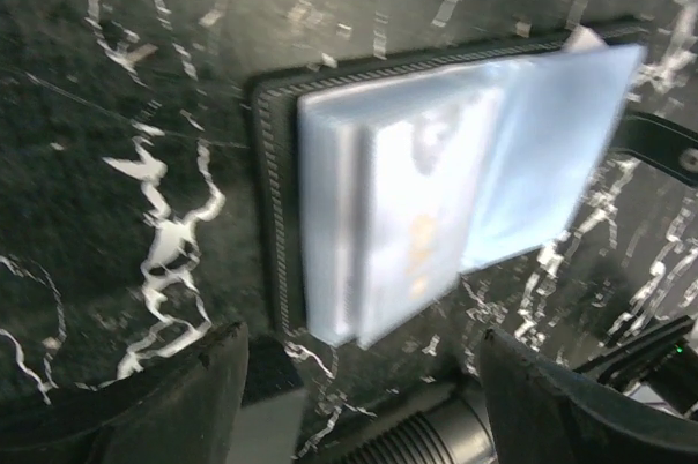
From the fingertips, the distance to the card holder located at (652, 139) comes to 168mm.
